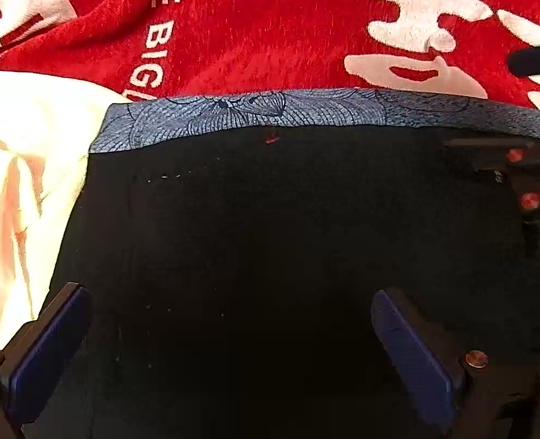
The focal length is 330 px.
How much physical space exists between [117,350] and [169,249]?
6.1 cm

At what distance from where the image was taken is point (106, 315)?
0.512ft

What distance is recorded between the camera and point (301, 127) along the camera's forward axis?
0.639 feet

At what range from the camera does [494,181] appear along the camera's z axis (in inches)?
6.91

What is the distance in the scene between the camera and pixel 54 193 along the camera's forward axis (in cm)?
19.8

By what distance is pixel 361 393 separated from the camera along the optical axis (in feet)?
0.437

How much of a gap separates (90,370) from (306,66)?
0.859ft

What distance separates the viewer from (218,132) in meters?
0.200

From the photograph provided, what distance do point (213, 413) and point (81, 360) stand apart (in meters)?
0.075

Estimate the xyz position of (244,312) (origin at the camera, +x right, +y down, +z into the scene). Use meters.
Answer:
(-0.012, 0.044, 0.153)

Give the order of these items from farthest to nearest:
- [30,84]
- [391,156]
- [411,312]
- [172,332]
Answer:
[30,84] → [391,156] → [172,332] → [411,312]

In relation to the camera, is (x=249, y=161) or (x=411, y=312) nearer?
(x=411, y=312)

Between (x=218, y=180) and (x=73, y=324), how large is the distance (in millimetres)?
115

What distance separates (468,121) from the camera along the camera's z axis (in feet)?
0.625

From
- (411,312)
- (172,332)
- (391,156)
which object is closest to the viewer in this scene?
(411,312)

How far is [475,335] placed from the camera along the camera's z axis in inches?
5.46

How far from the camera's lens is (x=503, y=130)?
18.8 centimetres

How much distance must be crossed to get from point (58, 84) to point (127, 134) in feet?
0.397

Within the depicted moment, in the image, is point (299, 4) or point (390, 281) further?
point (299, 4)

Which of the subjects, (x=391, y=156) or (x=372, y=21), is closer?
(x=391, y=156)

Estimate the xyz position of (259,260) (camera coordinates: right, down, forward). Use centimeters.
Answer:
(-0.5, 2.0, 16.4)

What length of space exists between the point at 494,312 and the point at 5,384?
20.0cm

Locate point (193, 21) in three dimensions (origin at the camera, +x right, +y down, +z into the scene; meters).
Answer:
(-0.070, -0.190, 0.276)
